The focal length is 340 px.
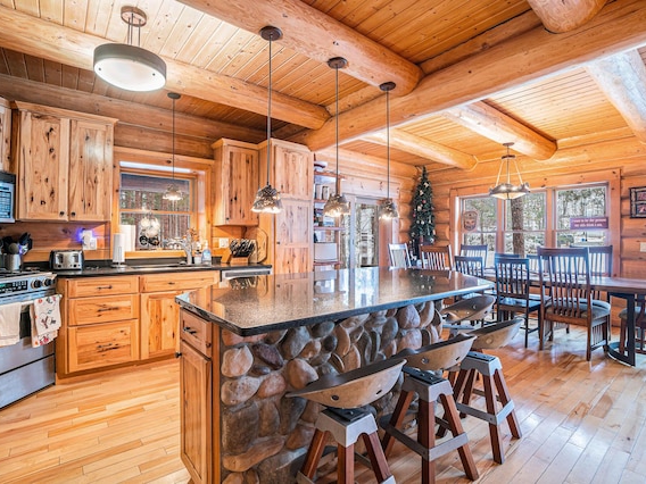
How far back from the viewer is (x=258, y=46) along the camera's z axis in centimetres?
279

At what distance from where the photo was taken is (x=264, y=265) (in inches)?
169

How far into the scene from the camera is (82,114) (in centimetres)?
335

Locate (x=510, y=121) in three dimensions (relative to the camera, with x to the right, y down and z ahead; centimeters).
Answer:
(237, -154, 445)

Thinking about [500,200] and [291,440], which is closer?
[291,440]

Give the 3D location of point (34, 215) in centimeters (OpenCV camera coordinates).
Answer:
(-271, -25, 315)

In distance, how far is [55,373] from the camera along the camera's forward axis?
3012 millimetres

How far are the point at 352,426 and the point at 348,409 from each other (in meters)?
0.12

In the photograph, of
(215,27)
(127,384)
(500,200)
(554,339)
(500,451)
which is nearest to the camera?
(500,451)

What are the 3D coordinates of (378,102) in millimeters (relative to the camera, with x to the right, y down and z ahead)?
(578, -1470, 3652)

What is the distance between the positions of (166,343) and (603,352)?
4732 mm

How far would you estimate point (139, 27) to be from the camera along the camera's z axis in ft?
8.12

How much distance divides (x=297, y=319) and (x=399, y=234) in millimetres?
5679

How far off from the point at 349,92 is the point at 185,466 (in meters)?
3.59

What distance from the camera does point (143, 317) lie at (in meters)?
3.36

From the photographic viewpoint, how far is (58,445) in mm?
2118

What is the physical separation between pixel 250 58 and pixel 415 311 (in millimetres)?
2500

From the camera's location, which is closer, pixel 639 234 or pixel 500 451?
pixel 500 451

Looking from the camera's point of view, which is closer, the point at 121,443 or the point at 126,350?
the point at 121,443

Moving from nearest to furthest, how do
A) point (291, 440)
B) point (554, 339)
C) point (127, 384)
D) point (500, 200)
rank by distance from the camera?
point (291, 440), point (127, 384), point (554, 339), point (500, 200)

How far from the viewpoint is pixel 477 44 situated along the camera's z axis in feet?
9.14

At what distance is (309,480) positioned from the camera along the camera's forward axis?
1582 mm

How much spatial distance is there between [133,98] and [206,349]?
11.6ft
